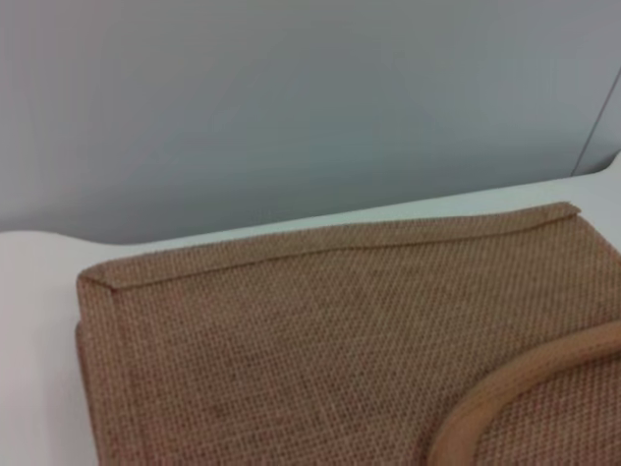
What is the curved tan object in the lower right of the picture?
A bag handle

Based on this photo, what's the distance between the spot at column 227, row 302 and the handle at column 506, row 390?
129 millimetres.

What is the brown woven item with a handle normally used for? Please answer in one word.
Carrying

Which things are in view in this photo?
A brown woven bag with a curved handle, a white surface beneath it and a plain grey surface behind it are in view.

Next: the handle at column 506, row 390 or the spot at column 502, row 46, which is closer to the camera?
The handle at column 506, row 390.

